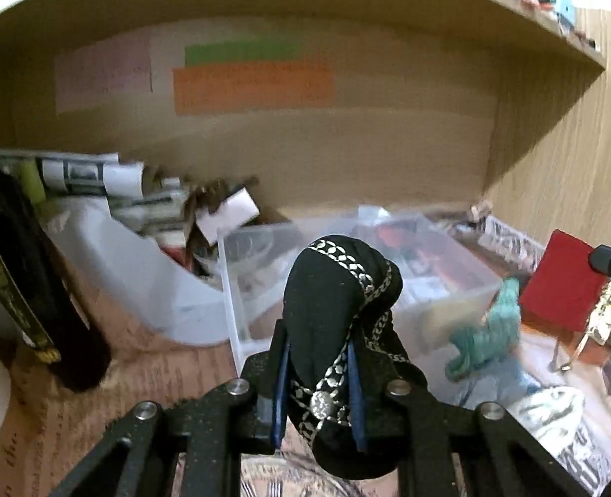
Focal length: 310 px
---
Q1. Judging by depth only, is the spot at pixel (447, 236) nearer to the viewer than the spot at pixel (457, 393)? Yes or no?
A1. No

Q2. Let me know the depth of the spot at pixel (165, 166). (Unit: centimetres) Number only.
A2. 36.9

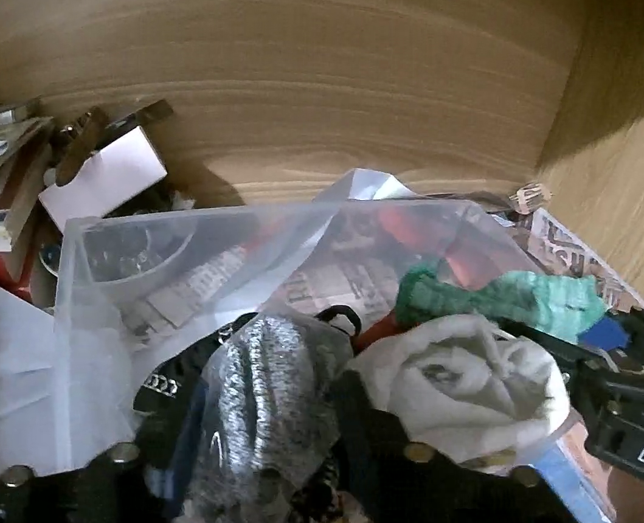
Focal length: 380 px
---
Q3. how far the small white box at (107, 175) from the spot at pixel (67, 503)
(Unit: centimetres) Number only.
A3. 16.9

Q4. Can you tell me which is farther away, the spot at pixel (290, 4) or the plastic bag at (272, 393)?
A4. spot at pixel (290, 4)

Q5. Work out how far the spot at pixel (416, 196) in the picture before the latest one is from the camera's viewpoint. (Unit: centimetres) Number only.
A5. 49.3

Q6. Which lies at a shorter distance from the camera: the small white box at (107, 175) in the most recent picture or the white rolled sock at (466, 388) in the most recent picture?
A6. white rolled sock

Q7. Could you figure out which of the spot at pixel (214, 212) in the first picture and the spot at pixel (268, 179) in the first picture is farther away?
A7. spot at pixel (268, 179) in the first picture

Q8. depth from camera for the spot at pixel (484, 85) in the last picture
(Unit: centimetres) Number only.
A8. 31.5

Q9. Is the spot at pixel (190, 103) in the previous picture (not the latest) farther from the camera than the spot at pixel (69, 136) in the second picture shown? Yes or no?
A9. Yes

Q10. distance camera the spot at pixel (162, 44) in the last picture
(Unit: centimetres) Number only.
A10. 20.1

